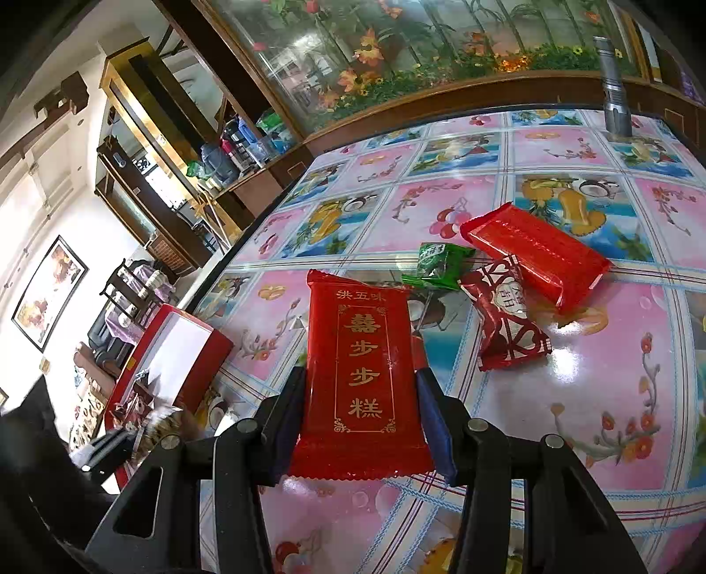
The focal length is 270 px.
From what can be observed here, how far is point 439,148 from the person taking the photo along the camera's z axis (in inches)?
14.00

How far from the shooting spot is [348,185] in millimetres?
408

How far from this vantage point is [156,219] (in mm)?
2790

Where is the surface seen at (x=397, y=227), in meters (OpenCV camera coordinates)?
(0.038, -0.078, 0.266)

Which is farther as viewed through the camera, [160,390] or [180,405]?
[160,390]

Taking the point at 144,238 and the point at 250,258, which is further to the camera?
the point at 144,238

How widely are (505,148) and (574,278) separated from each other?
9.84 inches

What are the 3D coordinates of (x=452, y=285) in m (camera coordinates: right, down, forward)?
(0.062, -0.012, 0.176)

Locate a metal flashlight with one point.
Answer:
(613, 88)

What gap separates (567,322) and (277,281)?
29.1 cm

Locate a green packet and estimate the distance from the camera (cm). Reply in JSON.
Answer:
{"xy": [437, 265], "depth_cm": 17.9}

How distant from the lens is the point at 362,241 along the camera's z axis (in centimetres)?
28.0

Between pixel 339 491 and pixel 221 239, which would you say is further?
pixel 221 239

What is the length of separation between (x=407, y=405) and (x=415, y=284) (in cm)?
10.3

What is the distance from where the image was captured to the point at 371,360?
11.9 centimetres

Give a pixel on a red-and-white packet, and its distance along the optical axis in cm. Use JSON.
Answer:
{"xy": [508, 322], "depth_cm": 12.9}

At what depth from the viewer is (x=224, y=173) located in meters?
1.556

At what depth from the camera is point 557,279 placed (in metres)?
0.129

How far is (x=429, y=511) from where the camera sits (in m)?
0.104

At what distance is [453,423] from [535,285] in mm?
113
